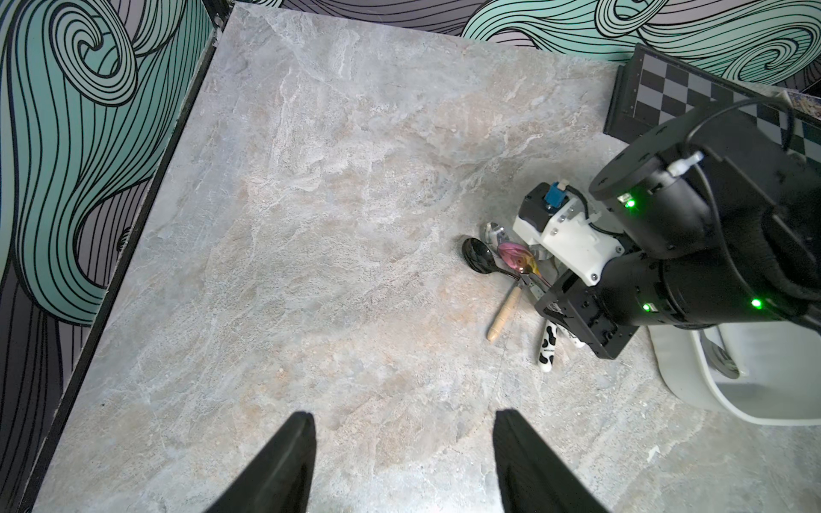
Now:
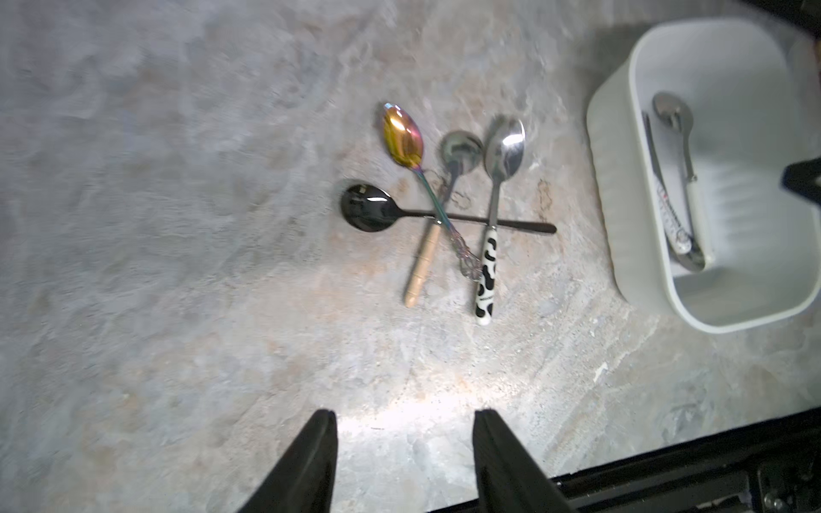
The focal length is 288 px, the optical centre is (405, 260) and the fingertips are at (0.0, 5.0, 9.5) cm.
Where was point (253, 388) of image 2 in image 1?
[369, 388]
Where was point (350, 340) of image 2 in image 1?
[445, 369]
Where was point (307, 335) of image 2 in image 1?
[414, 357]
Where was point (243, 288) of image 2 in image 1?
[377, 312]
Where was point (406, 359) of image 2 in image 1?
[485, 396]
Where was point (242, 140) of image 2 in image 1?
[394, 219]
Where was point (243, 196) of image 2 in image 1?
[388, 252]
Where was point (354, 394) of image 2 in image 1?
[442, 414]
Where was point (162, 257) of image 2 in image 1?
[330, 279]
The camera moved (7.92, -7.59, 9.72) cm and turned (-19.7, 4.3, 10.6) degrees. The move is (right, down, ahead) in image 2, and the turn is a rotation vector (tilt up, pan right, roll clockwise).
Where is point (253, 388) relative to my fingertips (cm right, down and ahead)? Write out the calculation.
Same point in image 1: (369, 388)
Lens distortion: small
Without the rotation = (369, 388) rotated by (19.7, -4.3, -10.6) degrees = (365, 288)
Parallax in x = 365 - 253 = 112 px
Pixels from centre = 365 - 405 = -40 px
Depth = (focal length * move right - pixels from centre * move ahead) / parallax = (288 * 7.92 - (-40) * 9.72) / 112 = (2280.96 - (-388.8)) / 112 = 2669.76 / 112 = 23.8 cm
Right of the camera ≈ -12.6 cm
Down from the camera ≈ 9.9 cm
Offset = (right, down, depth) - fingertips = (-12.6, 9.9, 23.8) - (0.0, 5.0, 9.5) = (-12.6, 4.9, 14.3) cm
Between the fingers? no
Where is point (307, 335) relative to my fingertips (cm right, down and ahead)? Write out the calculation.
Same point in image 1: (414, 357)
Lens distortion: small
Without the rotation = (414, 357) rotated by (19.7, -4.3, -10.6) degrees = (400, 254)
Parallax in x = 400 - 307 = 93 px
Pixels from centre = 400 - 405 = -5 px
Depth = (focal length * move right - pixels from centre * move ahead) / parallax = (288 * 7.92 - (-5) * 9.72) / 93 = (2280.96 - (-48.6)) / 93 = 2329.56 / 93 = 25.0 cm
Right of the camera ≈ -8.6 cm
Down from the camera ≈ 6.1 cm
Offset = (right, down, depth) - fingertips = (-8.6, 6.1, 25.0) - (0.0, 5.0, 9.5) = (-8.6, 1.1, 15.5) cm
Between the fingers? no
